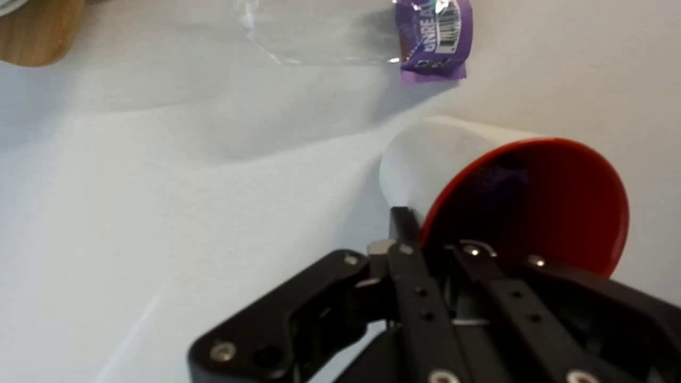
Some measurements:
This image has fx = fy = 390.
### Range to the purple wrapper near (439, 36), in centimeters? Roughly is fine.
22 cm.

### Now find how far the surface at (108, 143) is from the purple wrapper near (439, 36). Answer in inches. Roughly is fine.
8 in.

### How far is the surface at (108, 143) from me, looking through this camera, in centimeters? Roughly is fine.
24 cm.

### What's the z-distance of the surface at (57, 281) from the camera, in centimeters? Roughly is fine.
26 cm.

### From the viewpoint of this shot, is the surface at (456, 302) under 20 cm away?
Yes.

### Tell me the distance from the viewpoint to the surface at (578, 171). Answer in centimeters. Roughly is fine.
17 cm.

